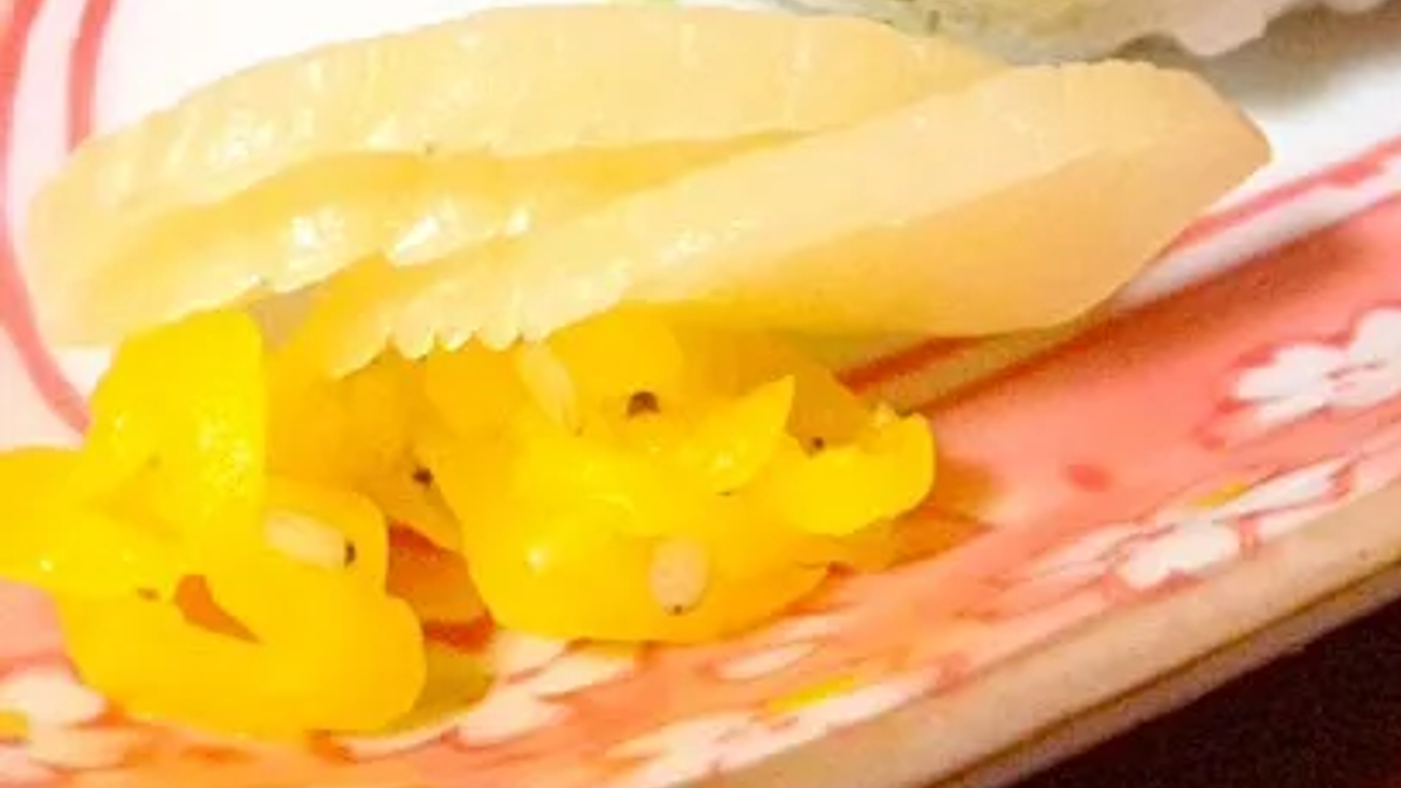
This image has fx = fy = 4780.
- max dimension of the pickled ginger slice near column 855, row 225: 4 cm
